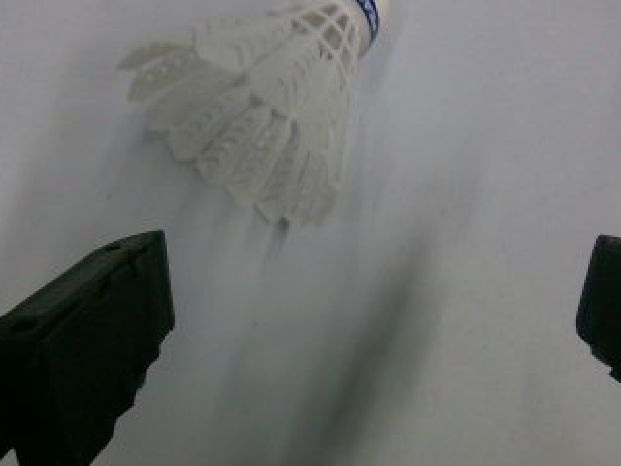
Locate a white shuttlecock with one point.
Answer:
(262, 107)

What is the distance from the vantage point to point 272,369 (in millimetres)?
137

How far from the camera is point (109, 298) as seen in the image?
7.3 centimetres

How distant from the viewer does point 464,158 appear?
144 mm

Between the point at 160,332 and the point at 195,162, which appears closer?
the point at 160,332

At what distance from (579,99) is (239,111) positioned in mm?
121

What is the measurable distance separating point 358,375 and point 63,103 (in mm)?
130

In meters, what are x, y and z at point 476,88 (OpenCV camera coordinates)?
(0.059, -0.051, 0.145)

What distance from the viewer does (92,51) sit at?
14.2 cm

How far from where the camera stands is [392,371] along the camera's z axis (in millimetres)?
138

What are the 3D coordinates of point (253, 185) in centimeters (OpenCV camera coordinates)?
(-1.9, -1.6, 14.1)

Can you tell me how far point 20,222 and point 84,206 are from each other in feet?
0.065

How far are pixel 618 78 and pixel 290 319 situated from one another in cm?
14.7

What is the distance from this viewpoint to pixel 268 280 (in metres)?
0.139

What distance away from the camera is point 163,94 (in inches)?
5.56

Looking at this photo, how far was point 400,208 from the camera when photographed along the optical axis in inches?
5.58

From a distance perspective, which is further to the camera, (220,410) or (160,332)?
(220,410)
